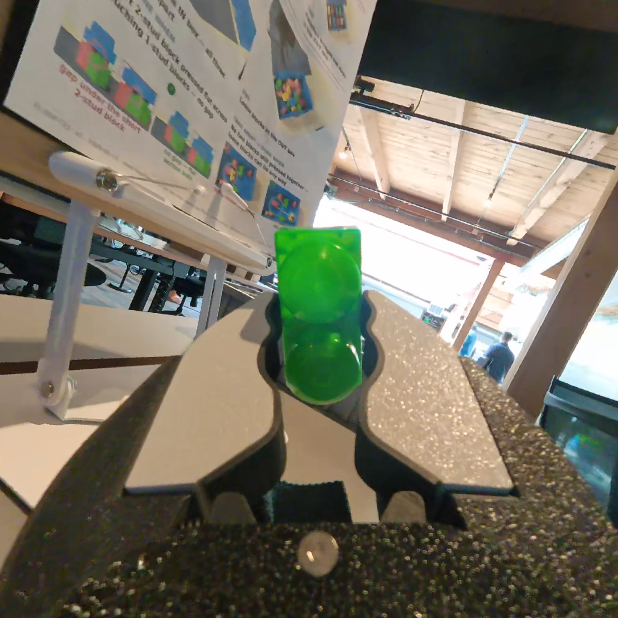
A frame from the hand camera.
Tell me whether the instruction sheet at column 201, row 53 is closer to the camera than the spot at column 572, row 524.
No

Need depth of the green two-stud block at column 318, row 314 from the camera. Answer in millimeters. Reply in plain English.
The green two-stud block at column 318, row 314 appears at a camera distance of 109 millimeters.

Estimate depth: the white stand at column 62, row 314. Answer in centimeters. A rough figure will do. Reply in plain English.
The range from the camera to the white stand at column 62, row 314 is 22 centimeters.

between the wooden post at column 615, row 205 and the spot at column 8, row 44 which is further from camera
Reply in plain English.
Of the wooden post at column 615, row 205 and the spot at column 8, row 44, the camera is farther from the wooden post at column 615, row 205.

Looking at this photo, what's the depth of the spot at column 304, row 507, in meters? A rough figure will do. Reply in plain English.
The estimated depth of the spot at column 304, row 507 from the camera is 0.23 meters.

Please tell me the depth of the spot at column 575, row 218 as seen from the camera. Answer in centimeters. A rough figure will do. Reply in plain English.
Looking through the camera, the spot at column 575, row 218 is about 463 centimeters away.

